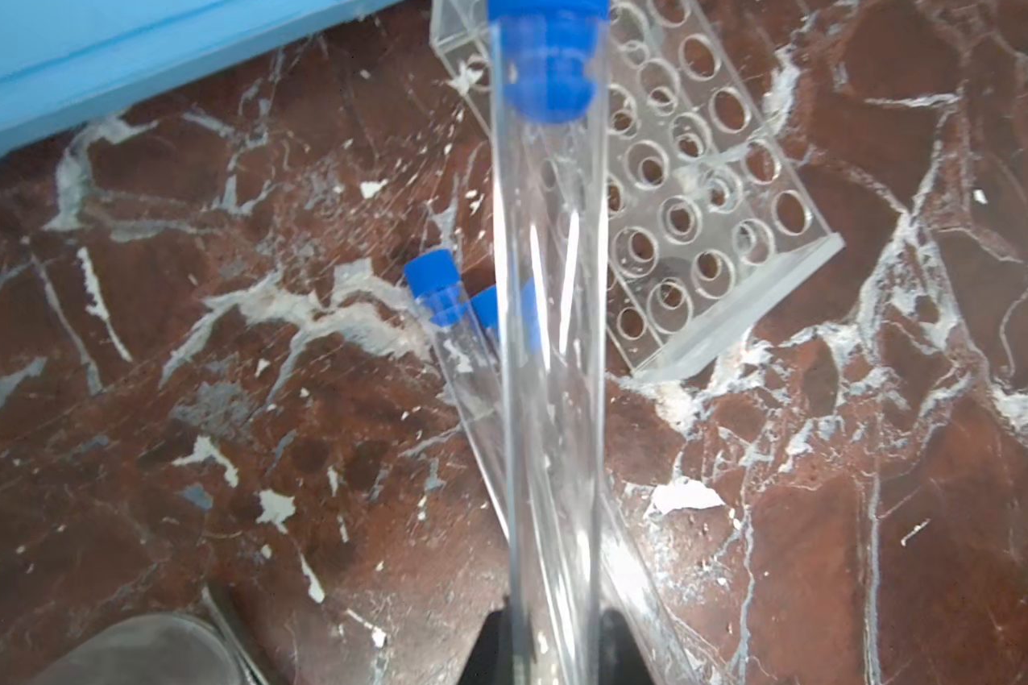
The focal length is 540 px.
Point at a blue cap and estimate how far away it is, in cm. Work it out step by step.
Pixel: (433, 276)
Edges: (422, 255), (455, 321)
Span in the image = √((455 − 422)² + (321 − 255)²) = 74 px
Real span ≈ 2.2 cm
Distance from the camera = focal length × real span / span in the image = 540 × 2.2 / 74 = 16.1 cm
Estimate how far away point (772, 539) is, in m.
0.202
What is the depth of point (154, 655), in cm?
14.3
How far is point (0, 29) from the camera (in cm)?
14.6
